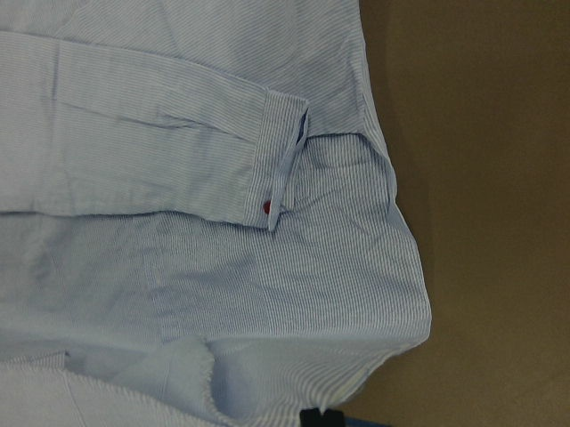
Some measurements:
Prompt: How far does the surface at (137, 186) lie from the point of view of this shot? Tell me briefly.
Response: 410 mm or so.

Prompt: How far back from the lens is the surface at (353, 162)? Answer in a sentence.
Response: The depth is 332 mm.

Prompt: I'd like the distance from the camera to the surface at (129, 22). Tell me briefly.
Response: 374 mm from the camera.

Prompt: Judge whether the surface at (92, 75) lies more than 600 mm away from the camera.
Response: Nope.

